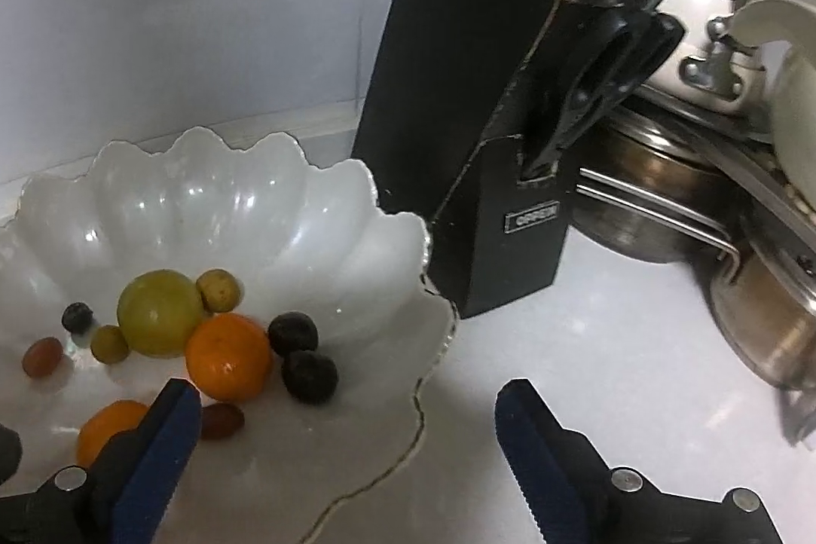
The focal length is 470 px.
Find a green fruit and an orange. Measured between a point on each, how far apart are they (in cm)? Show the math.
Green fruit: at (159, 309), depth ≈ 22.0 cm
Orange: at (230, 346), depth ≈ 21.4 cm
Difference across the image ≈ 4.2 cm
Depth difference = 22.0 - 21.4 = 0.6 cm
Total distance = √(difference across the image² + depth difference²) = √(4.2² + 0.6²) = 4.2 cm
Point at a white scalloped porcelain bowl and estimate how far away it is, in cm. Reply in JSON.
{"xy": [305, 237], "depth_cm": 29.4}
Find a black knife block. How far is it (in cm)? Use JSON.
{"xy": [469, 64], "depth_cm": 19.8}
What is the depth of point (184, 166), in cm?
30.5
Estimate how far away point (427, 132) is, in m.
0.25
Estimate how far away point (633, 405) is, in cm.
23.4
